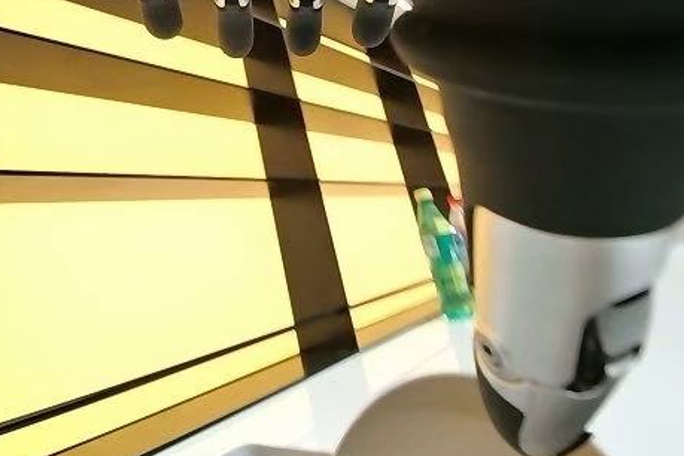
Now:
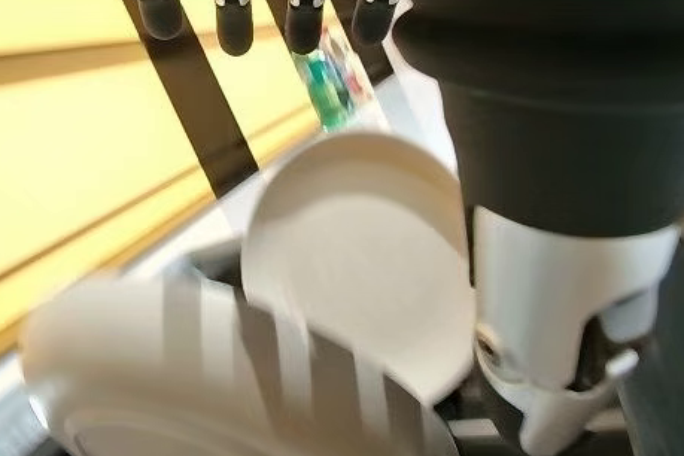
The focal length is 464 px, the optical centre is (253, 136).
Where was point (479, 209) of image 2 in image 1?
on the gripper
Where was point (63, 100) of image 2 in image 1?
[167, 231]
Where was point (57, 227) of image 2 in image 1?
[125, 363]
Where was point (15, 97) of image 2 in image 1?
[125, 221]
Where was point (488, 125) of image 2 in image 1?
on the gripper
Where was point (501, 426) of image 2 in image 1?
on the gripper
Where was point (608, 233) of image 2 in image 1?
on the gripper
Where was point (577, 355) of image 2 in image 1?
on the gripper
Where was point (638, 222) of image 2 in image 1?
on the gripper
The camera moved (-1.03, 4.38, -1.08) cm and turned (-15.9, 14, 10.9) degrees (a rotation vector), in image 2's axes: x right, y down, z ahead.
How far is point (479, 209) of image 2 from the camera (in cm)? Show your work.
In image 1: it moves with the camera, so can't triangulate
Depth ≈ 8.8 cm
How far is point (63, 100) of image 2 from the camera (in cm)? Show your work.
In image 1: (167, 231)
Lens distortion: small
Without the rotation = (167, 231) rotated by (15.9, -14, -10.9) degrees = (54, 130)
Parallax in y = 130 - 100 = 30 px
Pixels from centre = 130 - 136 = -6 px
Depth = (focal length * move down - pixels from centre * move ahead) / parallax = (464 * 4.38 - (-6) * (-1.08)) / 30 = (2032.32 - 6.48) / 30 = 2025.84 / 30 = 67.5 cm
